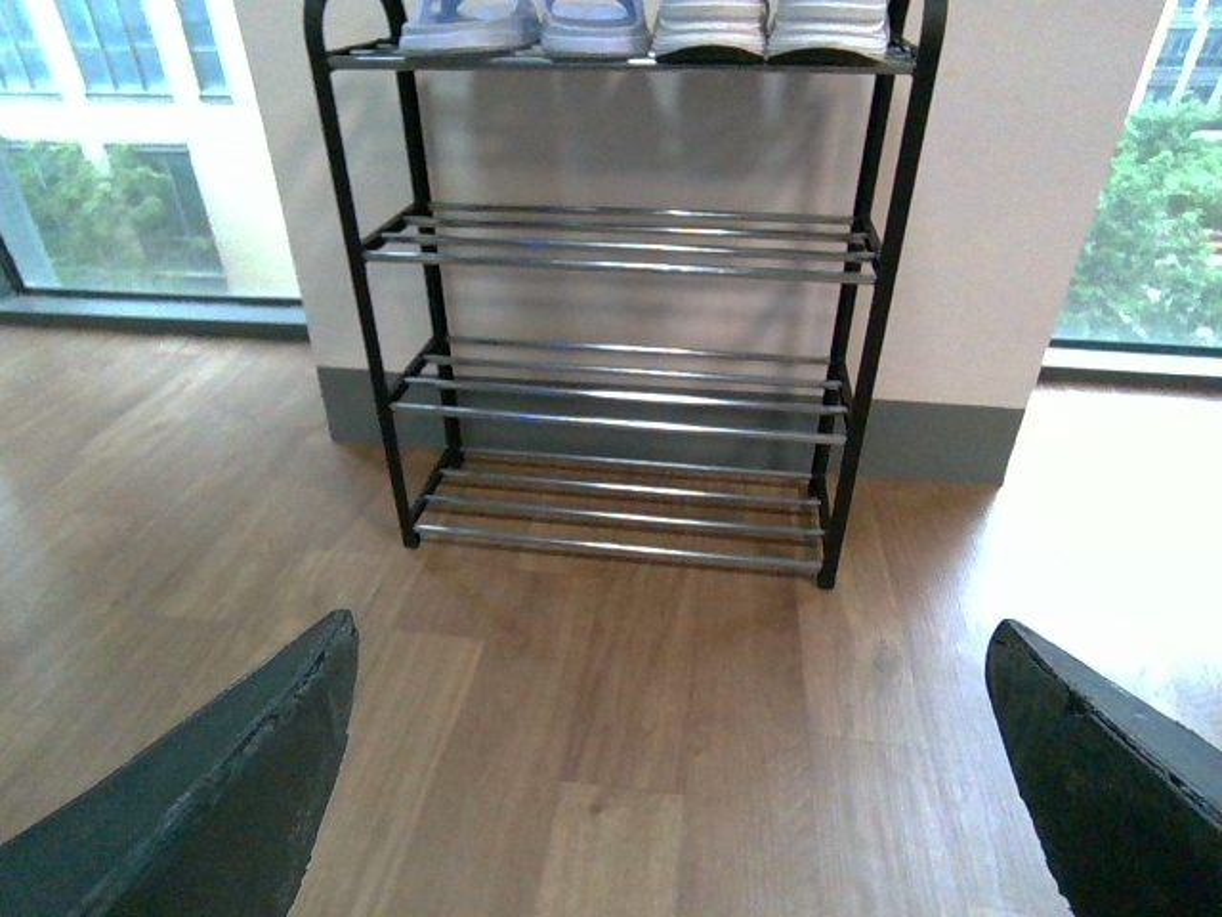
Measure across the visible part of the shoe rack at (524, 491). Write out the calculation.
Real size ≈ 53.2 cm
Edge pixels: (356, 294), (892, 294)
Apparent size = 892 − 356 = 536 px
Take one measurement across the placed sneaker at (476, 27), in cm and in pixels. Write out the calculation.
Real size ≈ 11.2 cm
Edge pixels: (403, 27), (539, 27)
Apparent size = 539 − 403 = 136 px
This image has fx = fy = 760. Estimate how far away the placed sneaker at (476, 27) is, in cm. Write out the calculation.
Distance = focal length × real size / apparent size = 760 × 11.2 / 136 = 62.6 cm
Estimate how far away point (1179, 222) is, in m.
1.284
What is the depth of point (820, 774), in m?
0.660
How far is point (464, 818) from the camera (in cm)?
62.9
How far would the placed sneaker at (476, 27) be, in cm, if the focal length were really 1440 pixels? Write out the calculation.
Distance = focal length × real size / apparent size = 1440 × 11.2 / 136 = 118.6 cm
